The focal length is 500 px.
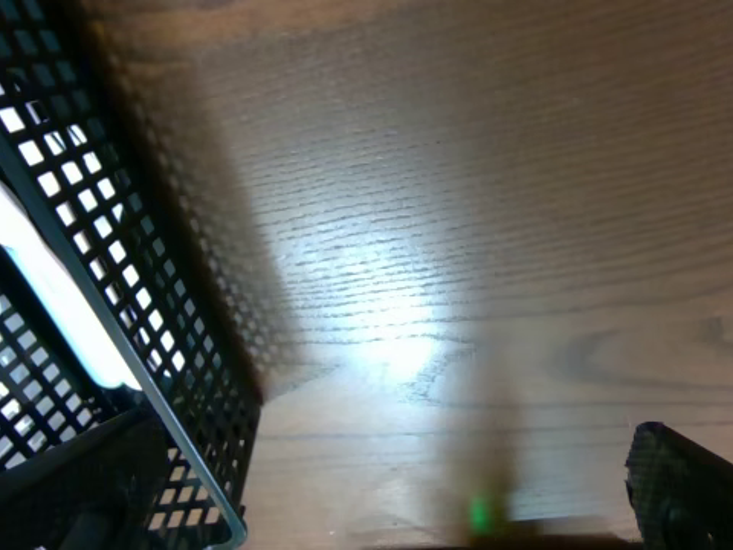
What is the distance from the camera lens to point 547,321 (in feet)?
0.906

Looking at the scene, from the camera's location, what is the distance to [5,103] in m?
0.178

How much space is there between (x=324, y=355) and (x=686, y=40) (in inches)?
9.58

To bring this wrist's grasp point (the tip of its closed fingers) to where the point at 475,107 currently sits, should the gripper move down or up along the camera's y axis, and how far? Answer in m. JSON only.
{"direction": "up", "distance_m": 0.111}

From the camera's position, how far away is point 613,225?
9.61 inches

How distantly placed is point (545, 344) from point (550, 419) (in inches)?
2.36

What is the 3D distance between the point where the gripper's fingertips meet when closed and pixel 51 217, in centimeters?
15.1

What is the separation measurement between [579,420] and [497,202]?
0.525 ft

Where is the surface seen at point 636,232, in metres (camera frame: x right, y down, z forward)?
(0.137, -0.021, 0.244)

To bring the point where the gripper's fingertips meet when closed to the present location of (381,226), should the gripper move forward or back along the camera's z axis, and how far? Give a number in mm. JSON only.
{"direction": "forward", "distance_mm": 166}

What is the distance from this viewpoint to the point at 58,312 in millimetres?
295

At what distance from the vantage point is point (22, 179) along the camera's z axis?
6.75 inches

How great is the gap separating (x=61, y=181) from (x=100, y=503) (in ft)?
0.511

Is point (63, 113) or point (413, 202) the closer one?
point (63, 113)

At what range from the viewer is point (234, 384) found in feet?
0.974

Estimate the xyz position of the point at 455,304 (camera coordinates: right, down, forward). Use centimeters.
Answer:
(5.1, 1.7, 27.8)

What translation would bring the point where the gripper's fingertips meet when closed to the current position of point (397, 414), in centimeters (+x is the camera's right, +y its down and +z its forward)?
(1.6, 5.7, 23.0)

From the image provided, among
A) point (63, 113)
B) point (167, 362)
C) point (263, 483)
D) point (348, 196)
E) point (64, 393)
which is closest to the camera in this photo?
point (63, 113)

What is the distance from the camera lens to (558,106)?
0.220 m

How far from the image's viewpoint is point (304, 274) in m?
0.280

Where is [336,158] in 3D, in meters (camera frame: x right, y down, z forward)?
(-0.014, -0.058, 0.245)

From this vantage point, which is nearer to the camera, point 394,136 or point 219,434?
point 394,136

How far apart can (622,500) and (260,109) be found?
34.7 cm

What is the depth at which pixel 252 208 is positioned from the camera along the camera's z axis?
26.4 centimetres

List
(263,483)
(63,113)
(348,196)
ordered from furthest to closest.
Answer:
(263,483), (348,196), (63,113)

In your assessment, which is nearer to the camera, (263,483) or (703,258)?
(703,258)

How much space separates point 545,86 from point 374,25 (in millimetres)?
80
